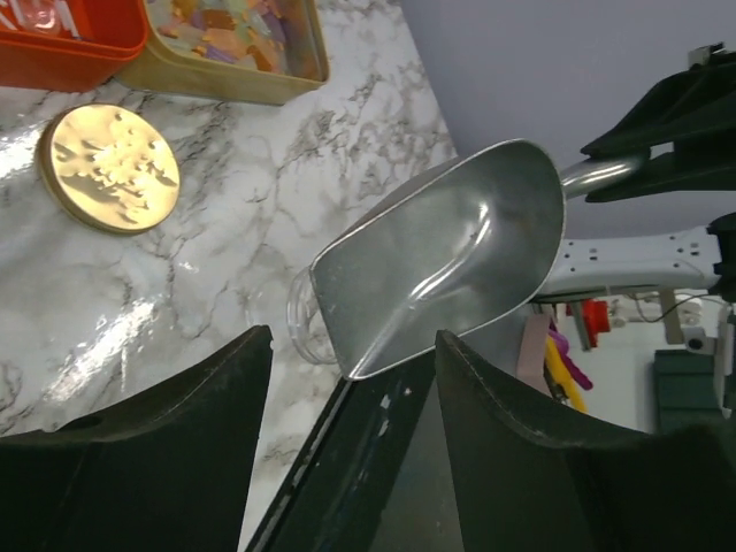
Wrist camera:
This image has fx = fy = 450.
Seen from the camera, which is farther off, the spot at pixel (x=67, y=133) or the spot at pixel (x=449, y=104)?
the spot at pixel (x=449, y=104)
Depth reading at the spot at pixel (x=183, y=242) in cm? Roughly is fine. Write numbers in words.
thirty-three centimetres
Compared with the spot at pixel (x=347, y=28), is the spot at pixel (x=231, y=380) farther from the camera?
no
